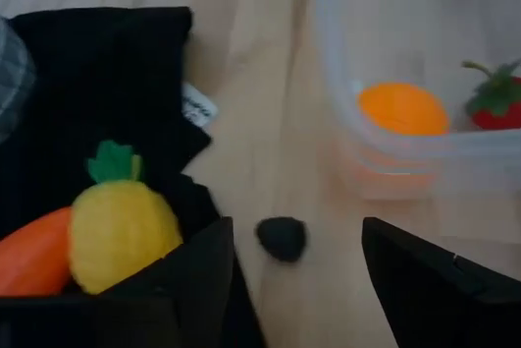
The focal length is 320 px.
how far sideways is the small red strawberry at (500, 108) from the tool tip
A. 11.4 cm right
B. 11.4 cm left
-> A
How far is the orange carrot at (21, 268) from the end of the gripper fingers?
A. 7.8 cm
B. 13.1 cm
-> B
Looking down the gripper's axis, how far ahead of the tips is the small red strawberry at (500, 108)?
A. 7.6 cm
B. 22.7 cm
C. 39.1 cm
D. 13.1 cm
-> A
Per the end effector's camera, does it need to go up or down to point at the small red strawberry at (500, 108)?
A. down
B. up
-> B
